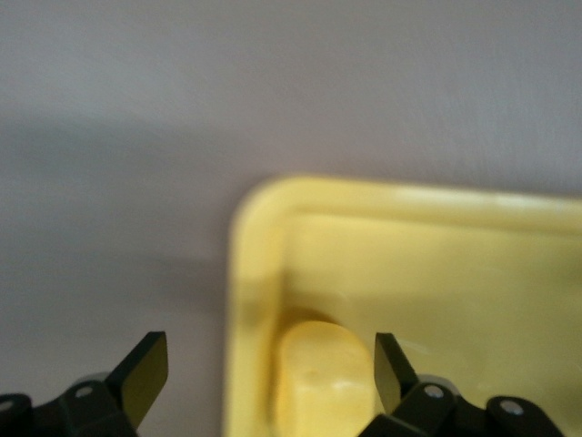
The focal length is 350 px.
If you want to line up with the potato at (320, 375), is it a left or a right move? right
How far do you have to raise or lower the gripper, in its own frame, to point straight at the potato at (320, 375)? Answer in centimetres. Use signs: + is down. 3.3
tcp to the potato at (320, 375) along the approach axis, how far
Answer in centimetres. 4.2
